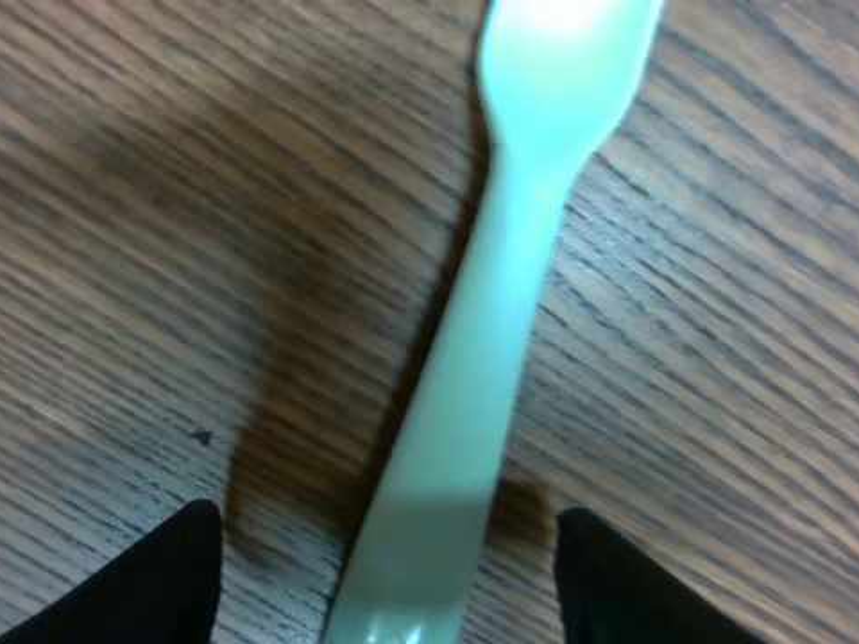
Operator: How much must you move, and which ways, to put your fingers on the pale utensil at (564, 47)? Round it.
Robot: right by 3 centimeters / up by 7 centimeters / forward by 3 centimeters
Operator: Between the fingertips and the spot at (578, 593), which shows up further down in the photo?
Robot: the spot at (578, 593)
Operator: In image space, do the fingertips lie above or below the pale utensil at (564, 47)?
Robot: below
